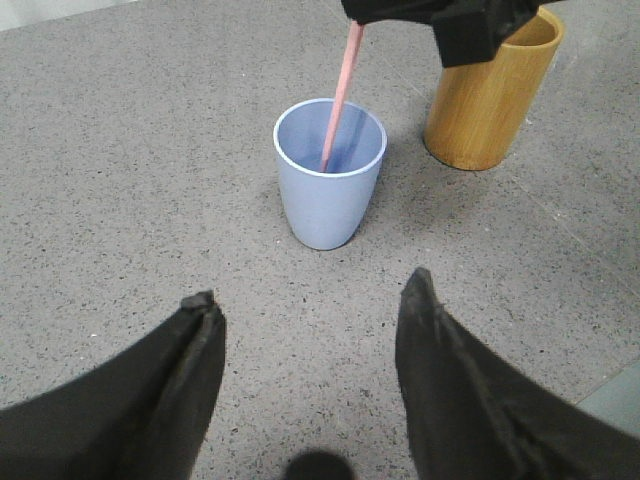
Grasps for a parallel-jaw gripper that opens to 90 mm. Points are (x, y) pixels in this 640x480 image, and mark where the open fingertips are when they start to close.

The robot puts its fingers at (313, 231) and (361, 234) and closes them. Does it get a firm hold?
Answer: No

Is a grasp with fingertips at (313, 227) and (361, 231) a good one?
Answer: No

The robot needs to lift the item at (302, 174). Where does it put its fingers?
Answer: [[323, 66], [377, 70]]

